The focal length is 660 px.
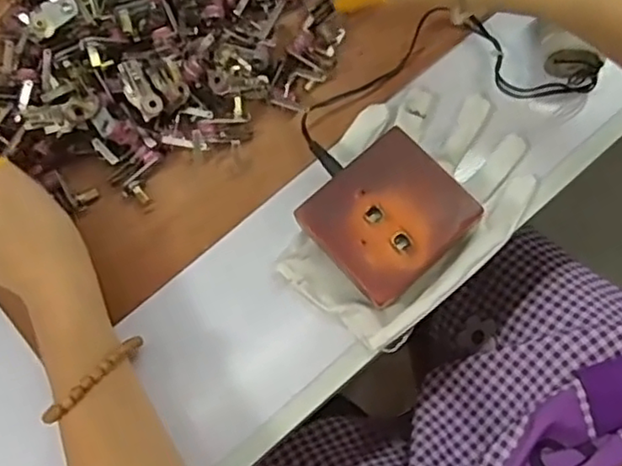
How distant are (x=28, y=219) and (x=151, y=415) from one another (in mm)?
128

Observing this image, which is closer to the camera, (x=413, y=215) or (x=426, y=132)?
(x=413, y=215)

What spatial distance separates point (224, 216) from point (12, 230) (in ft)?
0.39

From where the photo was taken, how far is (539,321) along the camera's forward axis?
20.21 inches

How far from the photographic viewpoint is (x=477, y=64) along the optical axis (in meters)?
0.44

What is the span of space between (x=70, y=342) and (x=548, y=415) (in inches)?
12.25

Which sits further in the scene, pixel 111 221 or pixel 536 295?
pixel 536 295

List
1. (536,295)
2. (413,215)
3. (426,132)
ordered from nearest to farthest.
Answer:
1. (413,215)
2. (426,132)
3. (536,295)

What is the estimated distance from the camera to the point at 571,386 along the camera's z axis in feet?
1.50

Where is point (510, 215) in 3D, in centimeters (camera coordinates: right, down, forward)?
(12.5, -1.1, 40.1)

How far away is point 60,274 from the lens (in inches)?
15.07

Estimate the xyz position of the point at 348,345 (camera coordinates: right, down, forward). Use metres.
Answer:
(0.024, 0.068, 0.404)

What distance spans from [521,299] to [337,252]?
22.6cm

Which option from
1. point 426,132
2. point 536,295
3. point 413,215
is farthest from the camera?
point 536,295

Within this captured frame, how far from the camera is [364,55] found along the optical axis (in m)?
0.45

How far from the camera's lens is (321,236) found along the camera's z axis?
380mm

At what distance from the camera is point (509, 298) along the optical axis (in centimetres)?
53.8

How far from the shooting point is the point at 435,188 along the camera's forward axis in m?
0.38

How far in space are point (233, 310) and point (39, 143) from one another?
0.16 meters

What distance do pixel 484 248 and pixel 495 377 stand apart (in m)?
0.16

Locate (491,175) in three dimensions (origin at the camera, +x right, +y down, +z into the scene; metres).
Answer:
(0.115, -0.037, 0.412)

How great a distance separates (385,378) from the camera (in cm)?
97.8

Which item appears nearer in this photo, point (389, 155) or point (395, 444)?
point (389, 155)
